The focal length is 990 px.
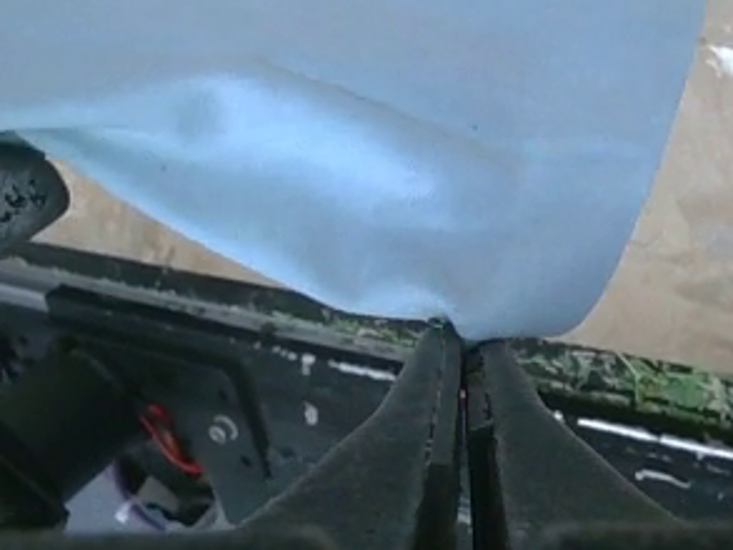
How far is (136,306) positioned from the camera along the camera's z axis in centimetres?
48.8

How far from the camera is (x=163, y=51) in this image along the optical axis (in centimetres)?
16.3

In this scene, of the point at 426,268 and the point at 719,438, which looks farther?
the point at 719,438

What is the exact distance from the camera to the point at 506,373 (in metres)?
0.13

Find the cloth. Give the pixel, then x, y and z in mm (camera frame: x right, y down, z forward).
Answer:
[366, 66], at (0, -34, 162)

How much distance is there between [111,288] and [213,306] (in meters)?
0.07

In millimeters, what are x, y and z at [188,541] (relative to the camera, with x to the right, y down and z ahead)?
(-6, 9, 36)

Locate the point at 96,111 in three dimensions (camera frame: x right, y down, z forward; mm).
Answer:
(-40, -25, 153)

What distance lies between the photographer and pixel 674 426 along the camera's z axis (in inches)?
13.24

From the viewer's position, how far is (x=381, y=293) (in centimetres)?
14.6

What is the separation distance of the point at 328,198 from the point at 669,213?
17.1cm

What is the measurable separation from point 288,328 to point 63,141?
0.921 ft

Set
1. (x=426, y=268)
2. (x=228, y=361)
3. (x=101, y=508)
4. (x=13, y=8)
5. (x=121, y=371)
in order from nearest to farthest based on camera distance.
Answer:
(x=426, y=268) → (x=13, y=8) → (x=228, y=361) → (x=121, y=371) → (x=101, y=508)

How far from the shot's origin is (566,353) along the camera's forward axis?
34.8cm

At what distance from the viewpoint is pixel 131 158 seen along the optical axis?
0.512 feet

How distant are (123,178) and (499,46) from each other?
6.6cm

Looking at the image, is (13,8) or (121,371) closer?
(13,8)

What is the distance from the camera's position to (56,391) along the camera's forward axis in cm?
48.9
